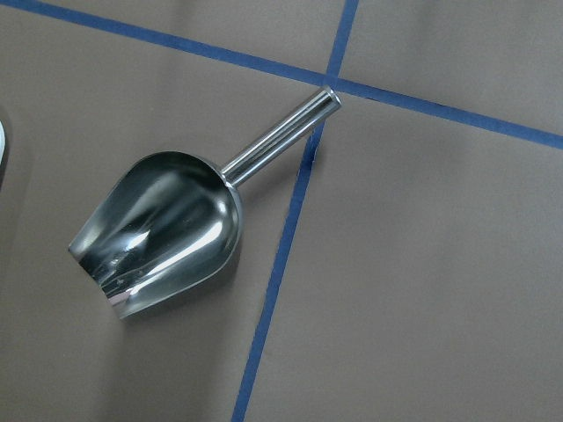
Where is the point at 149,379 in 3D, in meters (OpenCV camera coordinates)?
(-0.110, 0.140, 0.336)

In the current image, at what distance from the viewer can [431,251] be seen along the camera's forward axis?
0.323 meters

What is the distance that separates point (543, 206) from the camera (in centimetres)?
31.9

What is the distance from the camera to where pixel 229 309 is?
0.331 m

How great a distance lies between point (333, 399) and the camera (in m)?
0.330

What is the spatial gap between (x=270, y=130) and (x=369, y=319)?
0.557ft

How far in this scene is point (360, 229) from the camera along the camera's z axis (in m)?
0.325

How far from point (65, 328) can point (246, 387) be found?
0.518 feet

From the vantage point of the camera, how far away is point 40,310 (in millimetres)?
337

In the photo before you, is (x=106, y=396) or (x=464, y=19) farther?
(x=106, y=396)

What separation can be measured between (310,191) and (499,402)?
22.8 centimetres

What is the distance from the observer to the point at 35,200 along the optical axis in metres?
0.334

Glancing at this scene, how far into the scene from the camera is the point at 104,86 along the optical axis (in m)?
0.329

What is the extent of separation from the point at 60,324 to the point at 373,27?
1.150ft

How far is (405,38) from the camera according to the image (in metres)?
0.319

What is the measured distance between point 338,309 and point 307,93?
0.175 meters

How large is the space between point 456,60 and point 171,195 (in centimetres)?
24.3

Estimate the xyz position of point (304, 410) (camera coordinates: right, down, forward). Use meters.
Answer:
(0.018, 0.164, 0.332)

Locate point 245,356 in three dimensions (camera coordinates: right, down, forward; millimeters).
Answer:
(-30, 120, 332)
